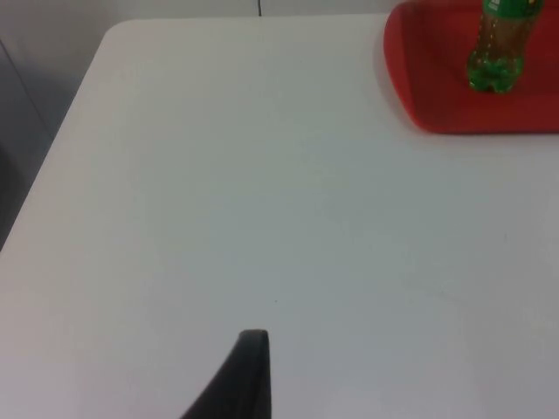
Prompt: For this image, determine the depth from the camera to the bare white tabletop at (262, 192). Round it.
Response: Looks like 53 centimetres.

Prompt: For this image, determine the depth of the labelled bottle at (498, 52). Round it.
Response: Looks like 57 centimetres.

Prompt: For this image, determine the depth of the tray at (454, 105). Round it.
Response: Looks like 60 centimetres.

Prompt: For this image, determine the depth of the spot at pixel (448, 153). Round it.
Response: Looks like 56 centimetres.

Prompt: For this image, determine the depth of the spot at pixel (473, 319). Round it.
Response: Looks like 43 centimetres.

